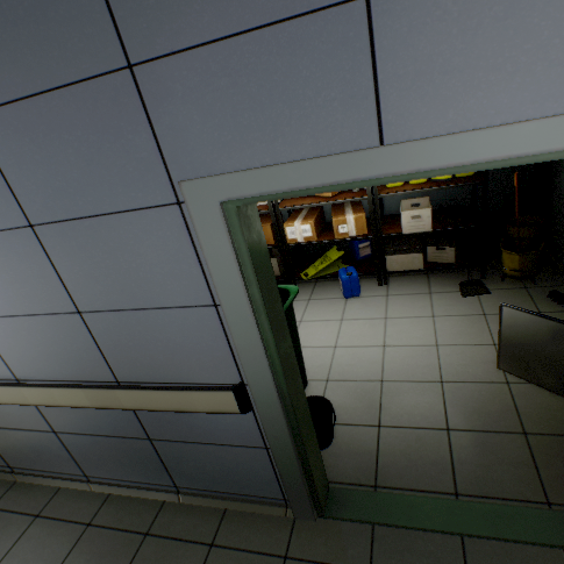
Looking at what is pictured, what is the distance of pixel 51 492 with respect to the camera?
10.0ft

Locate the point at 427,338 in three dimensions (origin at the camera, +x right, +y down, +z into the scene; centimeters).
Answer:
(145, 57, 365)

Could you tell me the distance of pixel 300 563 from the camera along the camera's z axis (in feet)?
7.08

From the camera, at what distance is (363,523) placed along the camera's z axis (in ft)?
7.44

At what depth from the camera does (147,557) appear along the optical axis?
94.8 inches

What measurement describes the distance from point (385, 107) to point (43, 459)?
344 centimetres

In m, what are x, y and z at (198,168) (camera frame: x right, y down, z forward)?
(-0.32, -0.43, 1.43)

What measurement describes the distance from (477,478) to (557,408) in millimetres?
883

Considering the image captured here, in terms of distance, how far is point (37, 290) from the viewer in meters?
2.02

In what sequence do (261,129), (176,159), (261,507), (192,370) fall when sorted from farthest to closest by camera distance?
(261,507) > (192,370) > (176,159) > (261,129)

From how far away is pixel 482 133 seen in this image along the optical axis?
3.60ft

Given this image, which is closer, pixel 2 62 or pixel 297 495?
pixel 2 62

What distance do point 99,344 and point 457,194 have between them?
14.5ft

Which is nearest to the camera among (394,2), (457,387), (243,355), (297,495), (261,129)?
(394,2)

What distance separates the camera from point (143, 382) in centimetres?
216

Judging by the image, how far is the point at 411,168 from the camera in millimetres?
1200

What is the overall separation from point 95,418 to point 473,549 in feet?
7.88

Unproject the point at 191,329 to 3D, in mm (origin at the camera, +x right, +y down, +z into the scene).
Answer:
(-446, 237, 1857)

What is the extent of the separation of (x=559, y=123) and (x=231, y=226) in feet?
3.69

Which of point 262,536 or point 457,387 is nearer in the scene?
point 262,536

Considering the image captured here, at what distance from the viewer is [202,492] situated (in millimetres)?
2592

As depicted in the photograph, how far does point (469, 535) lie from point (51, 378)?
2.66m

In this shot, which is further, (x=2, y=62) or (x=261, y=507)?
(x=261, y=507)
